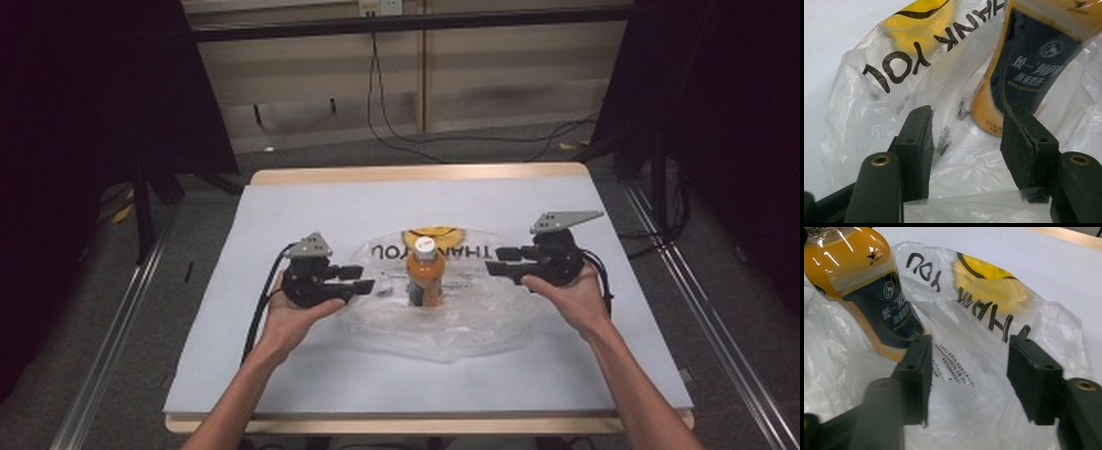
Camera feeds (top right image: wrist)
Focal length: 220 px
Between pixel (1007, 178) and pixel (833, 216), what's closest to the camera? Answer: Pixel (833, 216) is closer to the camera.
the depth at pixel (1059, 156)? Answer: Somewhere near 73 millimeters.
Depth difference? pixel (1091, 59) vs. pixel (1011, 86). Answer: It's 154 millimeters deeper.
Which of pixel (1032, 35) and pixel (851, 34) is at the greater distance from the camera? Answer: Pixel (851, 34) lies farther out.
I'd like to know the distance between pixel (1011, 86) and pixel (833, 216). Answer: Roughly 136 millimeters.
